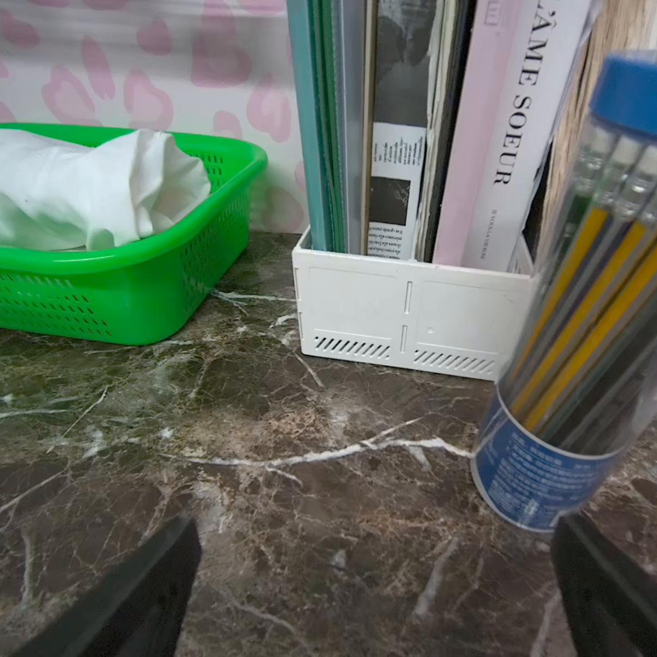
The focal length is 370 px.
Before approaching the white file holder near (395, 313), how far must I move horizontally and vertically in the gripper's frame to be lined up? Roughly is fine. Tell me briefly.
Shift 0.02 m right and 0.02 m down.
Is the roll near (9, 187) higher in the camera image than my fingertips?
Yes.
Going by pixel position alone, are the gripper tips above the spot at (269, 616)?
Yes.
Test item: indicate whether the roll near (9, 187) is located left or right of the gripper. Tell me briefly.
Should be left.
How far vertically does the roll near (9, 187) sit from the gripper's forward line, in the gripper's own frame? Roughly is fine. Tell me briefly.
Just 0.06 m up.
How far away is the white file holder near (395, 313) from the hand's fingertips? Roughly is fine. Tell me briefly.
0.18 m away.
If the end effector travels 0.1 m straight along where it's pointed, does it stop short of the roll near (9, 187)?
Yes
